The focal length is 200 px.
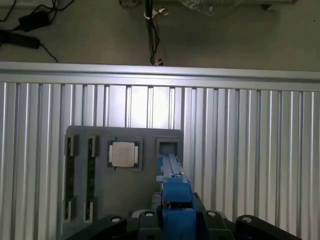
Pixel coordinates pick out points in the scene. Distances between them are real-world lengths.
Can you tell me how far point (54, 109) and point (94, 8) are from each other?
113.2cm

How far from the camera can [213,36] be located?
4.103ft

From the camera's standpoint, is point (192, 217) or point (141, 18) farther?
point (141, 18)

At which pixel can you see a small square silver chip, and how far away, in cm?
(124, 153), 33.1 cm

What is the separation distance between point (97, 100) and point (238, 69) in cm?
26.3

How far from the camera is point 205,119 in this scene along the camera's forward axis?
0.360 meters

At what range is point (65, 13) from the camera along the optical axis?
1.207 metres

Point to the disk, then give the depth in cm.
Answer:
(175, 192), 11.5 cm

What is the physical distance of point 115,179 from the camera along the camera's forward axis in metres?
0.344

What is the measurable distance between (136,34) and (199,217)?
4.208 ft

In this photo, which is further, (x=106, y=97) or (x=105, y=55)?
(x=105, y=55)

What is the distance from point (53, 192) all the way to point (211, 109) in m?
0.322

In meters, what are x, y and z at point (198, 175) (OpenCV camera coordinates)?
(0.071, 0.096, 0.356)

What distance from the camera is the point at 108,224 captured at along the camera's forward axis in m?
0.086

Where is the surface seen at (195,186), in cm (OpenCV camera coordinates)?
(6.5, 11.6, 35.5)

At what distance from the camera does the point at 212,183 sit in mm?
357

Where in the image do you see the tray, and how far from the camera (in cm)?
(145, 200), 34.3 cm

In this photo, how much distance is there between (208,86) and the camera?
1.182 feet

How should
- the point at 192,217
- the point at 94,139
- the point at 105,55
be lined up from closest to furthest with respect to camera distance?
the point at 192,217, the point at 94,139, the point at 105,55

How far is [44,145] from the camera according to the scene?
1.150ft
